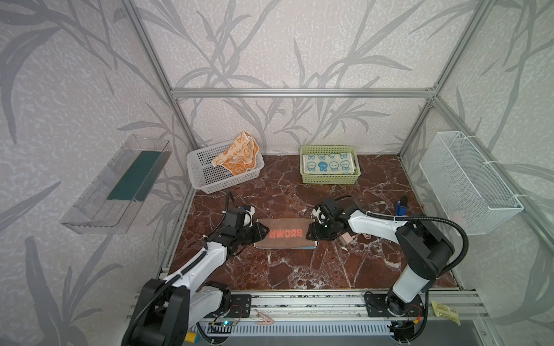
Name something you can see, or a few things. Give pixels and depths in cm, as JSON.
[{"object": "yellow paper tag", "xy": [440, 310], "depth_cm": 73.5}, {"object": "pink clothespin", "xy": [269, 321], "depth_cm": 72.0}, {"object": "white wire mesh basket", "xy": [466, 199], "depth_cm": 80.7}]
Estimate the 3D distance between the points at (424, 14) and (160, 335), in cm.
120.0
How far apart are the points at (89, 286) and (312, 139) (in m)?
1.07
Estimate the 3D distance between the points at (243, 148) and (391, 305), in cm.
96.6
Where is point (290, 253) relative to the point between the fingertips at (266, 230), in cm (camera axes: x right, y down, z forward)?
10.1, 9.7, 0.7
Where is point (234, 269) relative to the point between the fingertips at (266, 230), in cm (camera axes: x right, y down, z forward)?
-12.3, 14.6, -3.4
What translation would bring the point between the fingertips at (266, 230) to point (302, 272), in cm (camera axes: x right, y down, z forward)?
14.7, 15.4, -4.6
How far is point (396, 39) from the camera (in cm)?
83.0
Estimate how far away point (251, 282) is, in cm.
81.5
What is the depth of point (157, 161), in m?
0.71
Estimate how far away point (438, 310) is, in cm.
73.6
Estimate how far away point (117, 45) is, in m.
0.70
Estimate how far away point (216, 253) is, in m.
0.58
